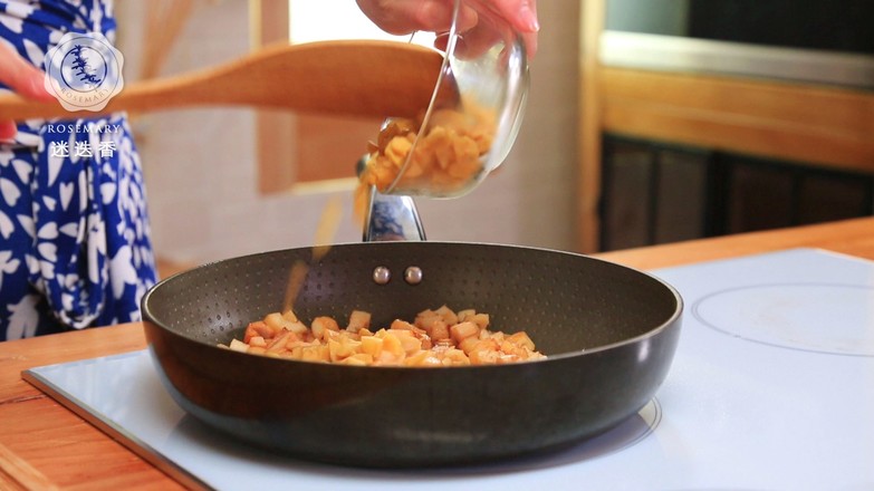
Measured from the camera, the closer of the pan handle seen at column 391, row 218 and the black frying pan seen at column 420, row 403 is the black frying pan.
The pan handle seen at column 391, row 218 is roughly 1.4 inches across.
